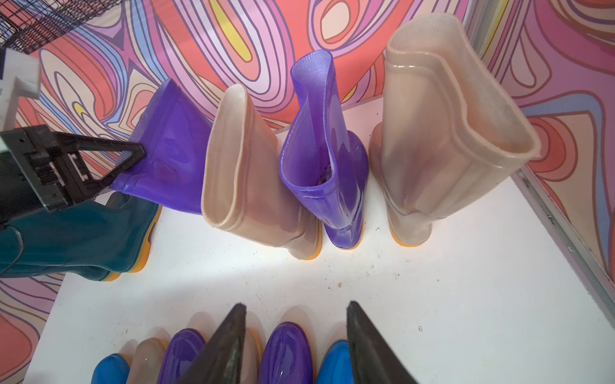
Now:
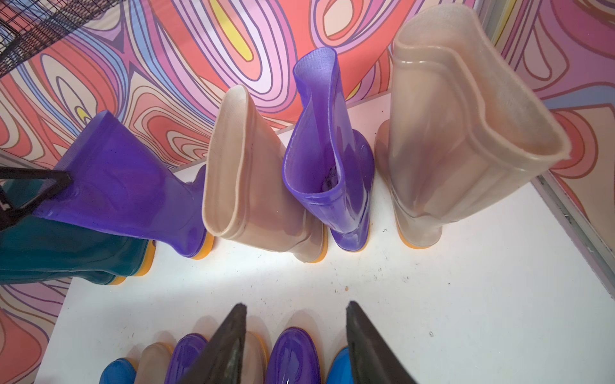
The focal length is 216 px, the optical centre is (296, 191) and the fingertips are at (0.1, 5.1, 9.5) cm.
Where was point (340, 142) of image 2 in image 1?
[335, 141]
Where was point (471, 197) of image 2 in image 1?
[456, 194]
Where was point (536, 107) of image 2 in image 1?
[512, 110]
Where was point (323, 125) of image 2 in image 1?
[318, 125]
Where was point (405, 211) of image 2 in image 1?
[397, 209]
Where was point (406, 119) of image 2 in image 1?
[397, 121]
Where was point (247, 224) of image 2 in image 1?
[244, 216]
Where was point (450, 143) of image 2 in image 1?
[437, 143]
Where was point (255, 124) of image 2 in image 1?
[253, 122]
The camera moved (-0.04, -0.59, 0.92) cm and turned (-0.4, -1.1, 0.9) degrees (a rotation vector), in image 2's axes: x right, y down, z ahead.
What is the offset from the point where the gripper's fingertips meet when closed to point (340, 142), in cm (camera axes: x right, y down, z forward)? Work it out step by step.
Same point in image 1: (335, 141)
Lens distortion: small
Corrected for the turn = (335, 141) rotated by (0.4, 1.1, -0.9) degrees = (339, 139)
Disparity in y = 139 - 142 = -3 px, too small to triangulate
Estimated depth ~ 19.0 cm
Right of the camera ~ 3.9 cm
Down from the camera ~ -4.1 cm
Offset = (right, down, depth) - fingertips = (3.9, -4.1, 19.0) - (0.1, 5.1, 9.5) = (3.8, -9.2, 9.5) cm
Would the fingertips close on that exact spot? no
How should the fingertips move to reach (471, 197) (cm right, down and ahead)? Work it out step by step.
Same point in image 1: (456, 194)
Lens distortion: small
Corrected for the turn = (456, 194) rotated by (0.4, 1.1, -0.9) degrees = (463, 190)
Disparity in x = 463 - 471 = -8 px, too small to triangulate
Estimated depth ~ 17.4 cm
Right of the camera = (x - centre x) * depth / focal length = (471 - 296) * 17.4 / 216 = 14.1 cm
Down from the camera = (y - centre y) * depth / focal length = (197 - 191) * 17.4 / 216 = 0.5 cm
Offset = (right, down, depth) - fingertips = (14.1, 0.5, 17.4) - (0.1, 5.1, 9.5) = (14.0, -4.6, 7.9) cm
Would the fingertips close on that exact spot? no
